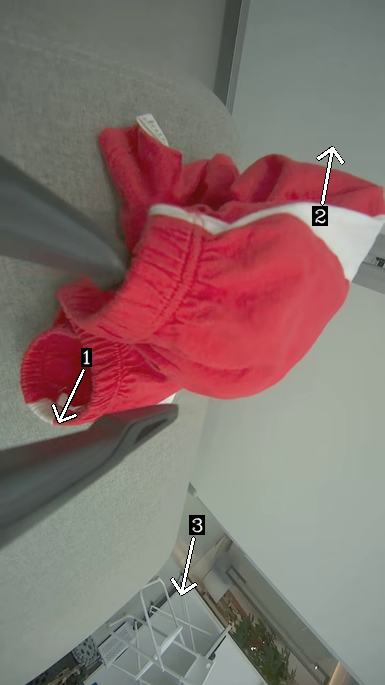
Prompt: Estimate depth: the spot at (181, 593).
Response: 2.743m

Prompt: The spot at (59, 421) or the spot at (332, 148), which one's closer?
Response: The spot at (59, 421)

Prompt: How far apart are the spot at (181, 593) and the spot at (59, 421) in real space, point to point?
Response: 3.728m

